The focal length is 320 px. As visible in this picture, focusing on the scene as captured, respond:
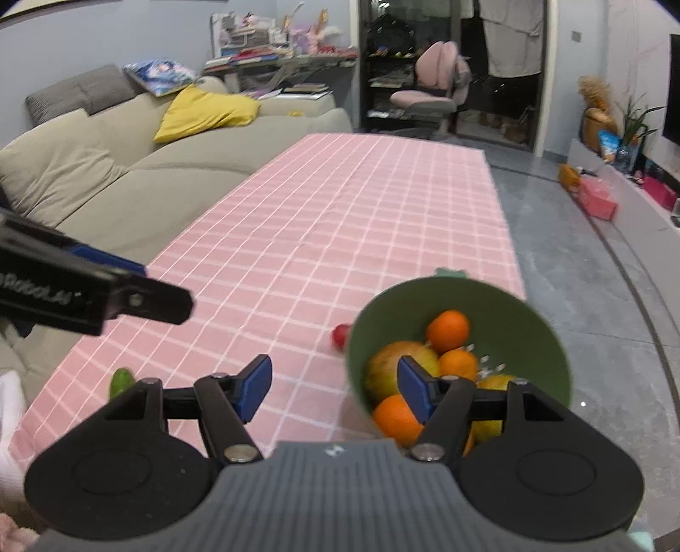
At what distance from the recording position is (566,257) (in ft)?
3.797

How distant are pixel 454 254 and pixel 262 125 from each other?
1066 mm

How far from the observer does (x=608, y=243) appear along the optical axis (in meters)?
1.237

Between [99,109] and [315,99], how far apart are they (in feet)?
3.496

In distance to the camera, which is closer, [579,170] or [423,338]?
[423,338]

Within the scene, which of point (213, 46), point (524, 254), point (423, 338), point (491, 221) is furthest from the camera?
point (213, 46)

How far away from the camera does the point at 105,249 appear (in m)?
0.529

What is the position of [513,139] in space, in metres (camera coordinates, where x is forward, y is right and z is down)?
(2.747, 1.880, -1.562)

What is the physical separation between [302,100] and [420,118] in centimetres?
144.4

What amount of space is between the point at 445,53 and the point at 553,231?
146.0cm

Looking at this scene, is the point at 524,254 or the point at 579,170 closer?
the point at 524,254

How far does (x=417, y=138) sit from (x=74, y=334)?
2.449 meters

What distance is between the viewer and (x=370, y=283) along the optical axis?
427 mm

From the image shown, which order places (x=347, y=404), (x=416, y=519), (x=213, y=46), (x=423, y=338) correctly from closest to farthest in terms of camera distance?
(x=416, y=519)
(x=347, y=404)
(x=423, y=338)
(x=213, y=46)

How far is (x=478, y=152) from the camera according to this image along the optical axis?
913 mm

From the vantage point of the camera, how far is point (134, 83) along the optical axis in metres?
1.089

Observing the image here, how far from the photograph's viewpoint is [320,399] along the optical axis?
29.8 centimetres

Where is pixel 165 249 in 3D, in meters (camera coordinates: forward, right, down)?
(0.517, -0.310, -0.067)

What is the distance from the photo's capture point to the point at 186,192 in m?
0.725

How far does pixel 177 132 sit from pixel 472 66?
10.267ft

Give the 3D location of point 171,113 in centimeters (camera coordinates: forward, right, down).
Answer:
(116.5, -76.2, -80.1)

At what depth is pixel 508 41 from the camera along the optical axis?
2.163 metres
